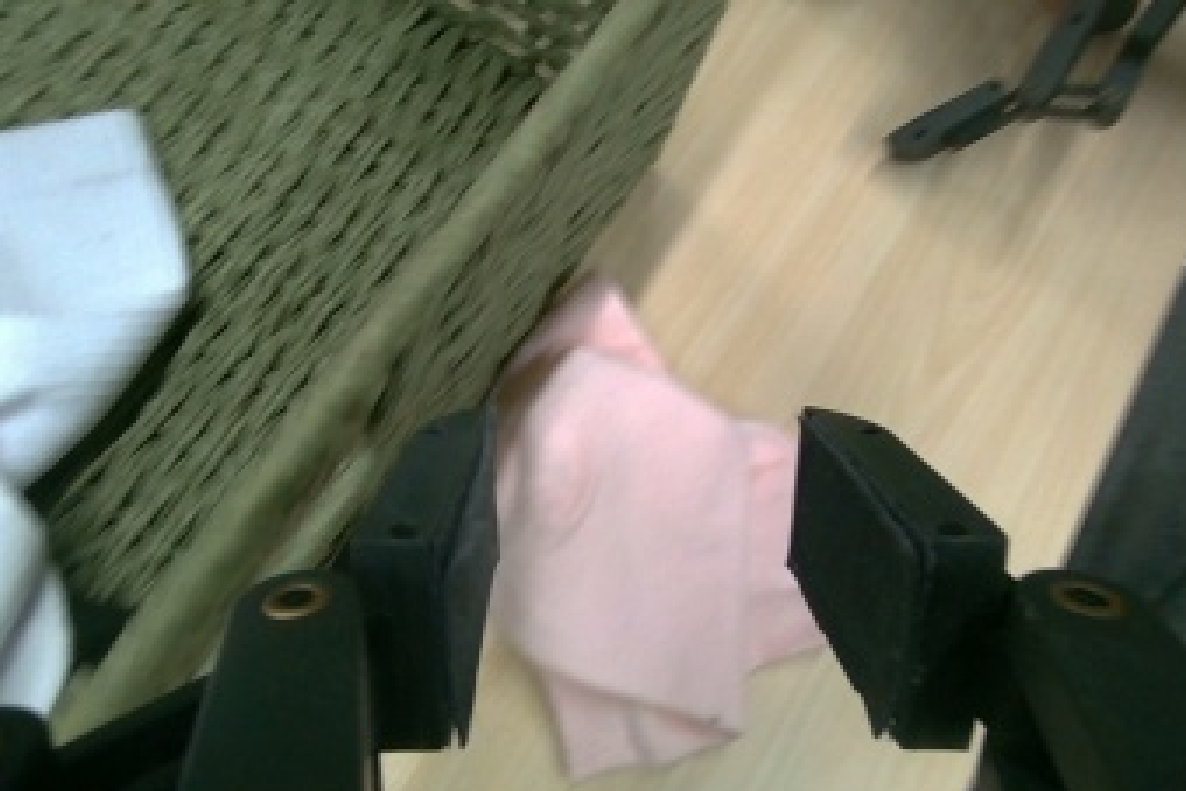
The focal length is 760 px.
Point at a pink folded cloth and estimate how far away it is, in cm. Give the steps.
Position in the image: (627, 561)
Opposite edges: (610, 285), (676, 760)
Span in pixels = √((676 − 610)² + (760 − 285)²) = 480 px
Actual span ≈ 14.8 cm
Distance = focal length × actual span ÷ span in pixels = 760 × 14.8 ÷ 480 = 23.4 cm
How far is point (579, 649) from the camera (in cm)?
22.6
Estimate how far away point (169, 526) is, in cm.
20.2
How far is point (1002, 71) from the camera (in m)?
0.320
